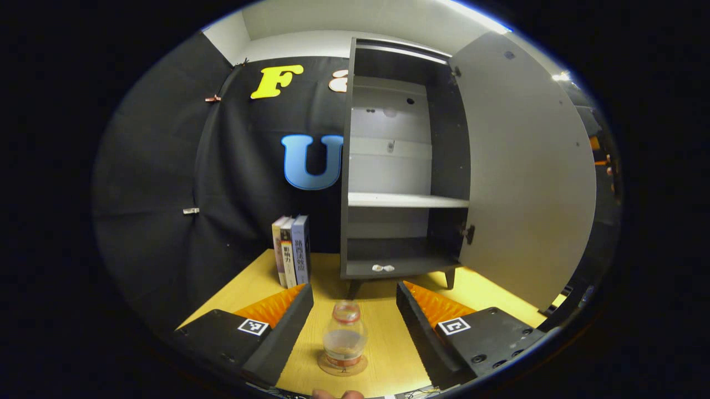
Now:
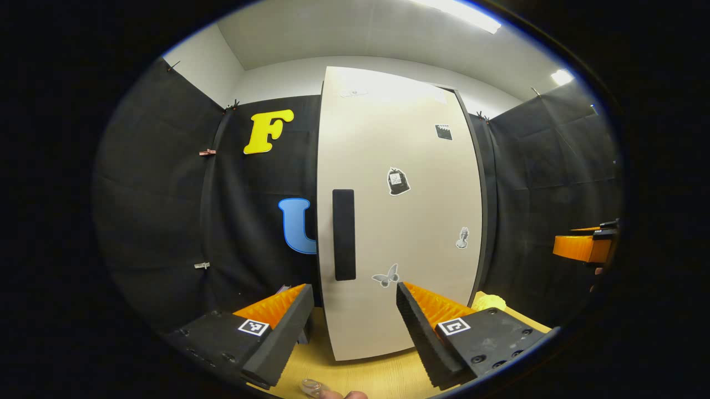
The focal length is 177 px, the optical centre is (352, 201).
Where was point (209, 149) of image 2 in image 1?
[216, 96]
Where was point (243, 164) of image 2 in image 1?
[248, 108]
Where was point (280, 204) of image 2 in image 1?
[283, 140]
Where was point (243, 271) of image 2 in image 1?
[235, 214]
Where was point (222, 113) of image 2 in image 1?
[231, 69]
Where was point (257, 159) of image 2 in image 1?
[262, 103]
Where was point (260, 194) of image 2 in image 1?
[263, 132]
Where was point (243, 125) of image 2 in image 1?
[252, 76]
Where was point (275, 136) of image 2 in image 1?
[284, 84]
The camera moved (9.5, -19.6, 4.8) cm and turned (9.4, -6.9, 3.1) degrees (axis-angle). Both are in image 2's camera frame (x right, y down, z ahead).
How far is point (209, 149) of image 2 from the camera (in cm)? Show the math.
Same point in image 1: (216, 96)
Lens distortion: too large to triangulate
Estimated depth ≈ 76.2 cm
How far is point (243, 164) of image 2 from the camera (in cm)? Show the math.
Same point in image 1: (248, 108)
Lens distortion: too large to triangulate
Estimated depth ≈ 81.7 cm
